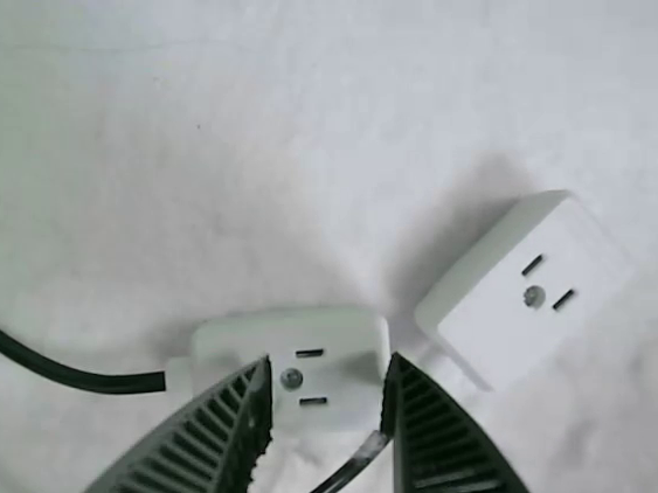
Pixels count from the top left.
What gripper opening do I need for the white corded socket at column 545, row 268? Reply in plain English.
The white corded socket at column 545, row 268 has a width of 0.030 m.
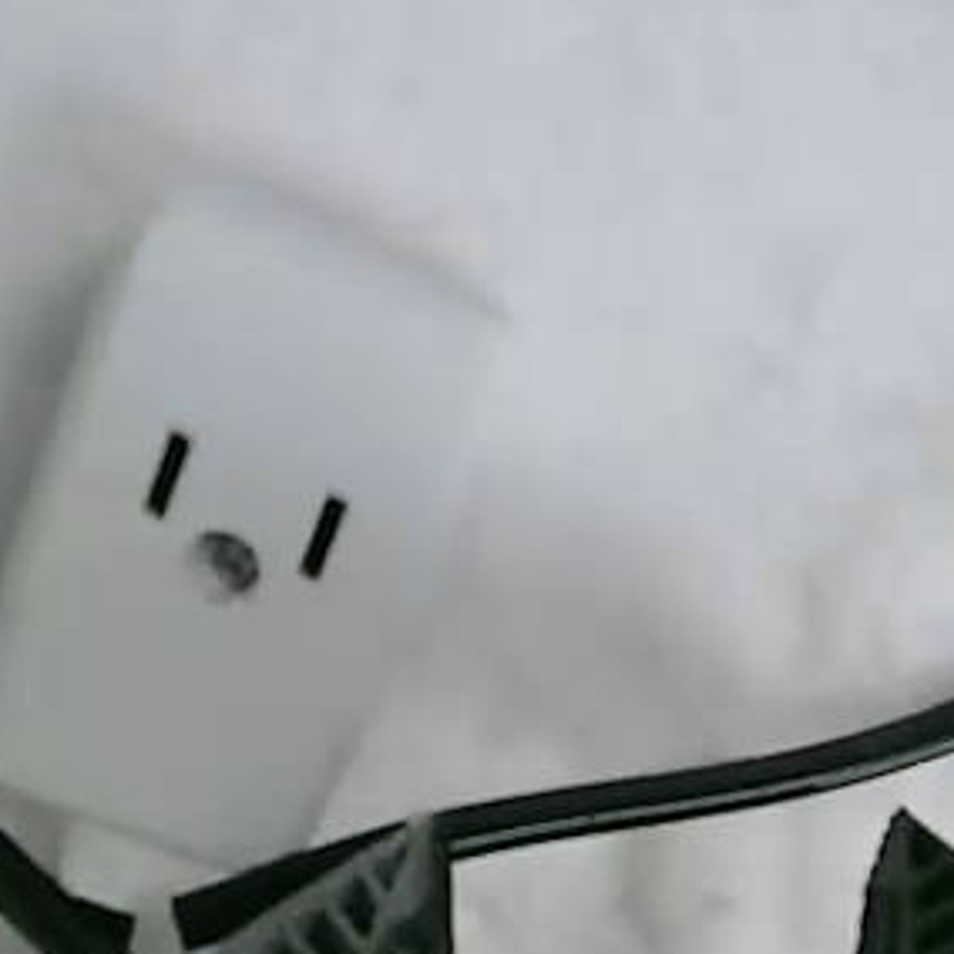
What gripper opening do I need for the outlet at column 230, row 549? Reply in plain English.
The outlet at column 230, row 549 has a width of 0.030 m.
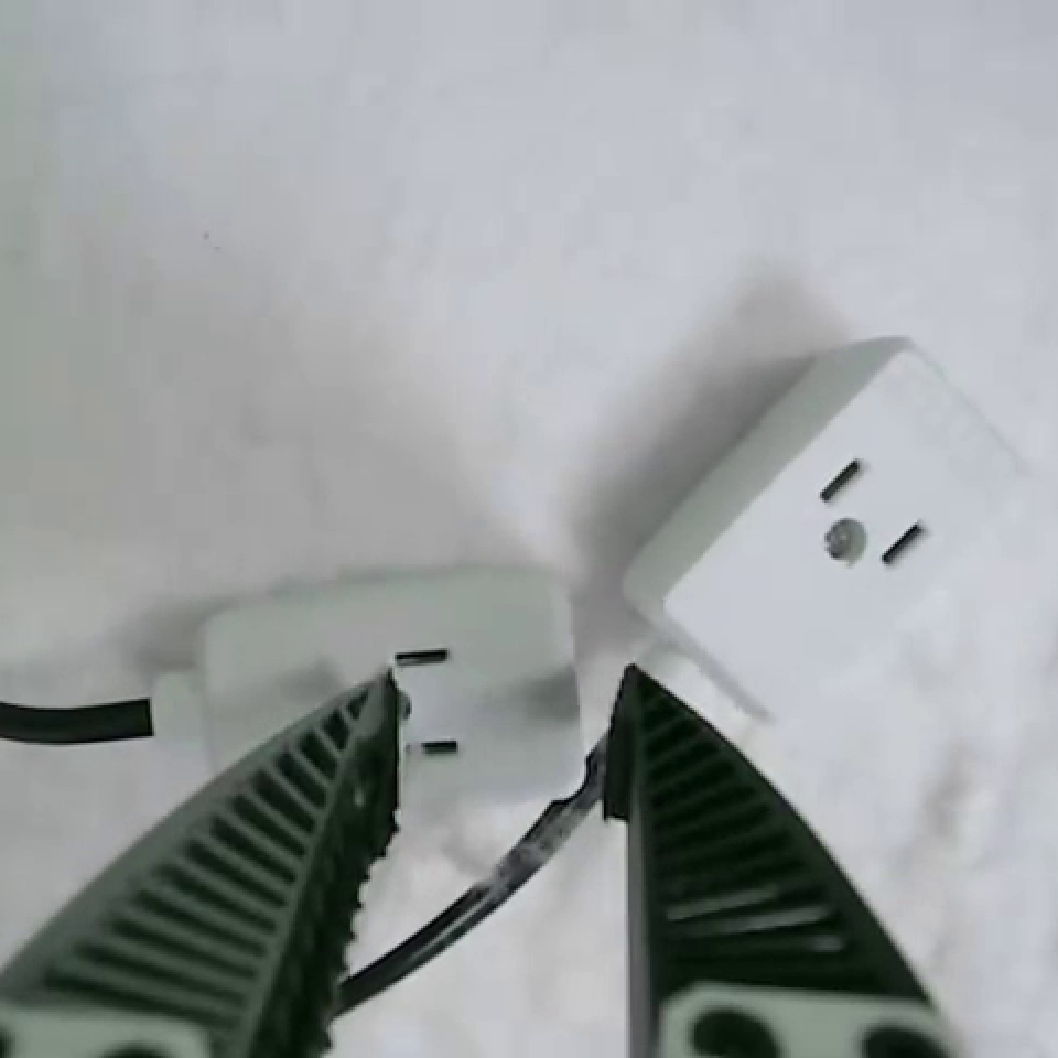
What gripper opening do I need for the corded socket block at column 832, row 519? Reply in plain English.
The corded socket block at column 832, row 519 has a width of 0.029 m.
